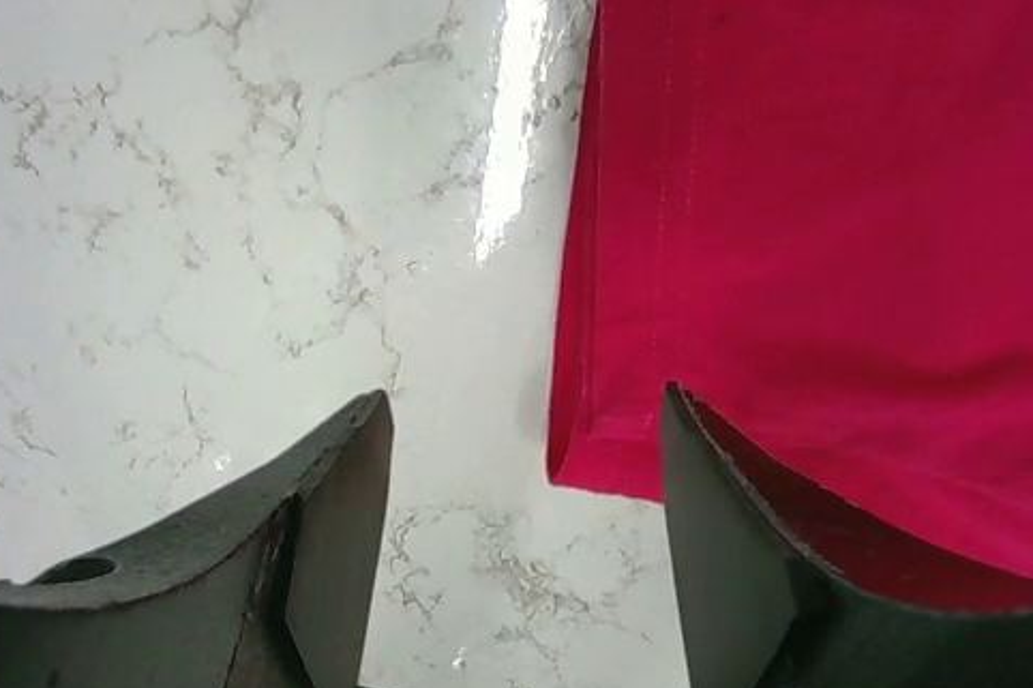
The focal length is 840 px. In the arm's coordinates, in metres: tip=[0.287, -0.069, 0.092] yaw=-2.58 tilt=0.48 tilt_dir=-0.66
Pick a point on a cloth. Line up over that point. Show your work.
Cloth: at (888, 198)
Where the gripper would land: (578, 253)
Offset right in the picture ≈ 0.072 m
Offset up in the picture ≈ 0.022 m
Picture right, in the arm's axes = (cos(yaw), sin(yaw)) = (cos(-2.58), sin(-2.58)) = (-0.846, -0.533)
Picture up, in the arm's axes = (-sin(yaw), cos(yaw)) = (0.533, -0.846)
Move = offset right * picture right + offset up * picture up = 0.072 * (-0.846, -0.533) + 0.022 * (0.533, -0.846) = (-0.049, -0.057) m
New position = tip + move = (0.287, -0.069) + (-0.049, -0.057) = (0.238, -0.126) m
Length of the move = sqrt((-0.049)^2 + (-0.057)^2) = 0.075 m
Lined up before moving (within 0.02 m)? 0.075 >= 0.02, so no
